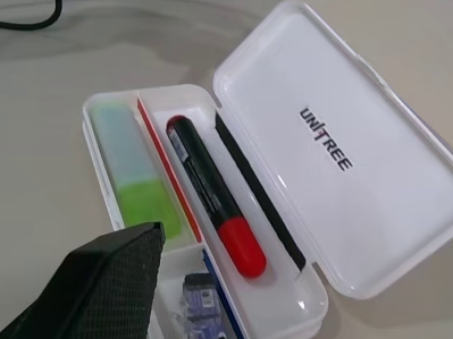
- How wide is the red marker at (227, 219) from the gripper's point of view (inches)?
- 0.6 inches.
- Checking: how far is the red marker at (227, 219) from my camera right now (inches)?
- 9.7 inches.
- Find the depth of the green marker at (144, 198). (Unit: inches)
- 9.7 inches.
